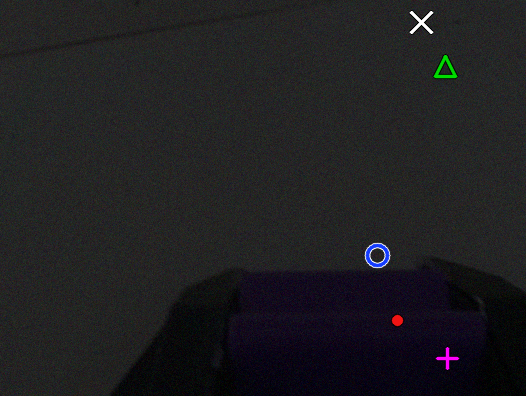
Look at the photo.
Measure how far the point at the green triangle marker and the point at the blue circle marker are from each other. approx 0.062 m
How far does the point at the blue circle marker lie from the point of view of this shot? The camera is 0.113 m from the point at the blue circle marker.
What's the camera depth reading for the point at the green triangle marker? Looks like 0.150 m.
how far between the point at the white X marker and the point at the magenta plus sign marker About 0.122 m.
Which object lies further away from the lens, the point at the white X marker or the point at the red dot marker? The point at the white X marker, by depth.
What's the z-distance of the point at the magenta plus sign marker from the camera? It's about 0.066 m away.
